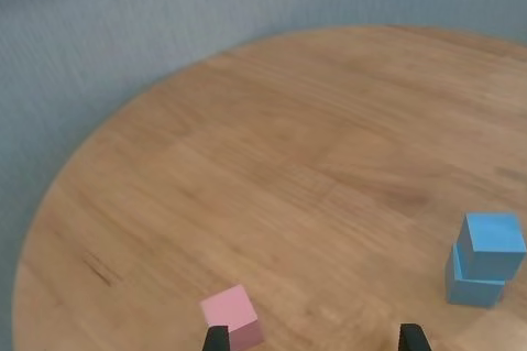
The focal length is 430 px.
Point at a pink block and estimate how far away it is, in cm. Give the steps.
Pixel: (230, 309)
Opposite edges: (220, 292), (244, 348)
Size in the image = sqrt((244 - 220)^2 + (348 - 292)^2) = 61 px
True size: about 3.9 cm
Depth = focal length * true size / size in the image = 430 * 3.9 / 61 = 27.5 cm
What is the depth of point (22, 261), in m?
0.350
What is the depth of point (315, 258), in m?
0.328
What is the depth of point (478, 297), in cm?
28.0
